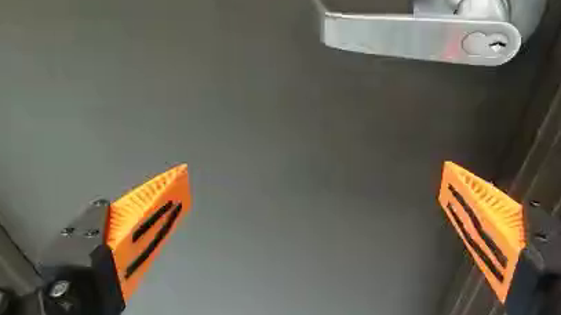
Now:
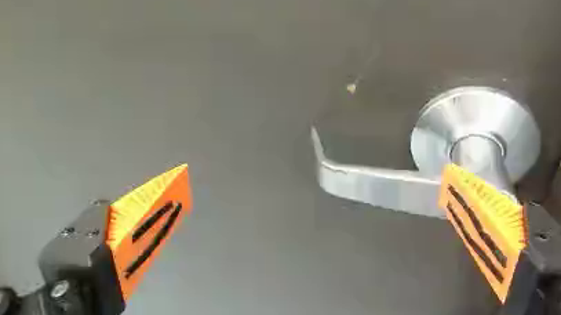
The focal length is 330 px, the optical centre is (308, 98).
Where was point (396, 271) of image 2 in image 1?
[393, 156]
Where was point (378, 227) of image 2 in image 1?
[378, 109]
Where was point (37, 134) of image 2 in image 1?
[38, 31]
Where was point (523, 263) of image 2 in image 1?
on the gripper
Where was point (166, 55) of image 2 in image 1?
out of view
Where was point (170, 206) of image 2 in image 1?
on the gripper
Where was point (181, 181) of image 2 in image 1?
moved
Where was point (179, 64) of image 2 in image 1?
out of view
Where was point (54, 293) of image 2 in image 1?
on the gripper
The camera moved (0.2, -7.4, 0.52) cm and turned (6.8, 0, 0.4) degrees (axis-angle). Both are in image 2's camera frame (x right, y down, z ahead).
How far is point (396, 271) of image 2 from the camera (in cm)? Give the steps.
In image 1: (393, 156)
Lens distortion: small
With the camera's turn undone = (393, 156) rotated by (-6.8, 0, -0.4) degrees = (396, 197)
Shift in y = 197 - 271 = -74 px
Pixels from centre = 197 - 98 = 99 px
Depth = (focal length * move down - pixels from centre * move ahead) / shift = (330 * (-7.4) - 99 * 0.52) / (-74) = (-2442 - 51.48) / (-74) = -2493.48 / (-74) = 33.7 cm
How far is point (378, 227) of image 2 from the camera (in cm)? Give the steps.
In image 1: (378, 109)
Lens distortion: small
With the camera's turn undone = (378, 109) rotated by (-6.8, 0, -0.4) degrees = (379, 148)
Shift in y = 148 - 227 = -79 px
Pixels from centre = 148 - 98 = 50 px
Depth = (focal length * move down - pixels from centre * move ahead) / shift = (330 * (-7.4) - 50 * 0.52) / (-79) = (-2442 - 26) / (-79) = -2468 / (-79) = 31.2 cm
